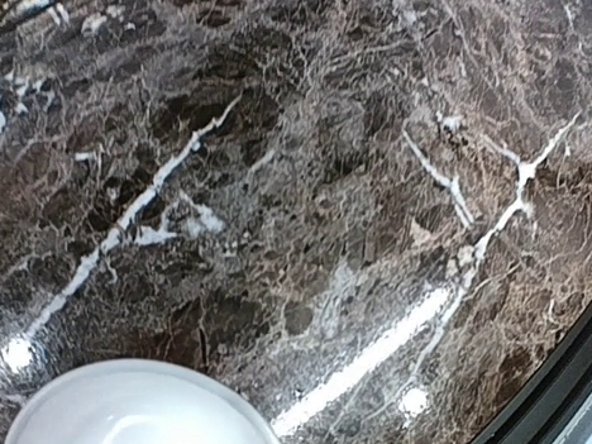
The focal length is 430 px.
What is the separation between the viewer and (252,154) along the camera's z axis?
0.732ft

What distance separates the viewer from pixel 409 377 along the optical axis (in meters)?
0.223

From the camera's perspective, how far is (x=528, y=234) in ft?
0.860

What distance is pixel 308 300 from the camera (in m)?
0.217

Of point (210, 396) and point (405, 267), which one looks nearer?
point (210, 396)

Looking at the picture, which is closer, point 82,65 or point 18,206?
point 18,206

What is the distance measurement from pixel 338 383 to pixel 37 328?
15.5 centimetres

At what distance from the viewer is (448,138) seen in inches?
10.15

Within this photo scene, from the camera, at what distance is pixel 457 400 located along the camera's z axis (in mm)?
228

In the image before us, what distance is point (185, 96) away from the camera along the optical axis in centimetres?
22.0

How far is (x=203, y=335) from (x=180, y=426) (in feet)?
0.172

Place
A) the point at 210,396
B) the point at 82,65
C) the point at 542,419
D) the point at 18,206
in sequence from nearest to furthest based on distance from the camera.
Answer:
1. the point at 210,396
2. the point at 18,206
3. the point at 82,65
4. the point at 542,419

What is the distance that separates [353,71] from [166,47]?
0.109 metres

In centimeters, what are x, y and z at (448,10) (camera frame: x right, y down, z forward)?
(11.1, -15.7, 28.2)

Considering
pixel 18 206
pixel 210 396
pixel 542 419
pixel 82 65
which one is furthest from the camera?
pixel 542 419

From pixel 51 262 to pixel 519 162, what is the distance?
11.47 inches

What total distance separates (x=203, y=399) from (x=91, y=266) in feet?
0.296

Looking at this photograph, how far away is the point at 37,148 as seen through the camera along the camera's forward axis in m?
0.195

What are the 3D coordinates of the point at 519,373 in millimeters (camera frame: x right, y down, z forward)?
(145, 95, 242)

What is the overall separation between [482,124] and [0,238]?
0.964 feet

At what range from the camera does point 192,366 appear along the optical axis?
197 mm

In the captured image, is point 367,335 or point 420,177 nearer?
point 367,335

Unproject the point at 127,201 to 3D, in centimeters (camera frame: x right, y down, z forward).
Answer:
(-8.3, -1.1, 20.3)
